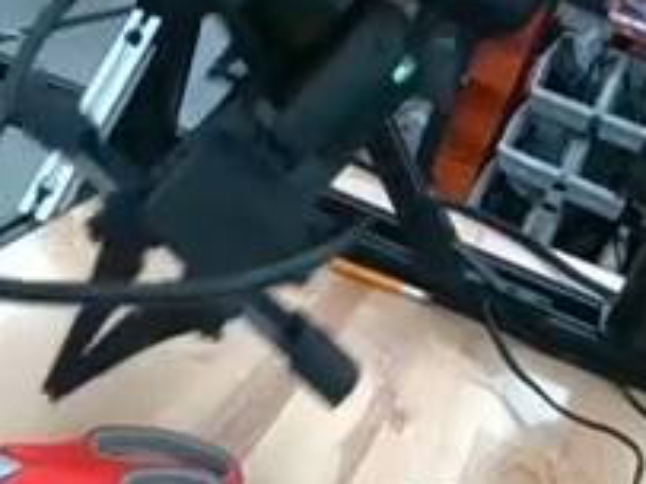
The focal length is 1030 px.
For this image, determine the depth of the spot at (256, 170). I need it in centimetres. A rough figure will do. Answer: 39
Which sits further from the lens, the spot at (154, 447) or the spot at (631, 71)? Answer: spot at (631, 71)
How far apart, point to point, are the spot at (11, 269) and the spot at (631, 71) (centimetres)? A rough figure will do. Answer: 188
Is it the spot at (11, 269) or the spot at (542, 154) that's farther from the camera? Answer: spot at (542, 154)
Estimate the camera's range to the spot at (326, 46). I need it in centimetres. A rough figure will do. Answer: 41
